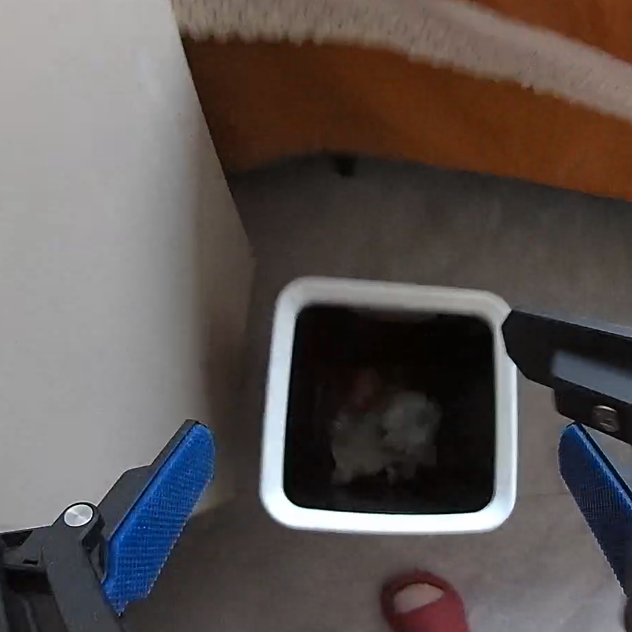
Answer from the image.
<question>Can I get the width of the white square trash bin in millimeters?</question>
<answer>The white square trash bin measures 208 mm across.</answer>
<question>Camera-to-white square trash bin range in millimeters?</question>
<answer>Measured from the camera, the white square trash bin is 444 mm away.</answer>
